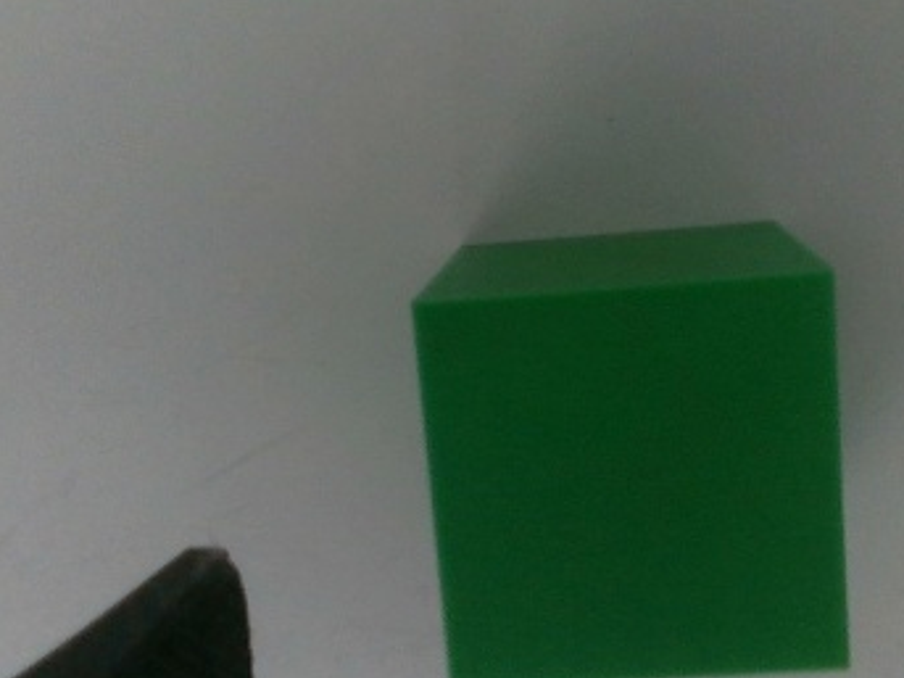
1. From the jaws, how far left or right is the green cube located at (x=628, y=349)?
3 mm right.
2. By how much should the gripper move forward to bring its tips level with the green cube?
Around 29 mm.
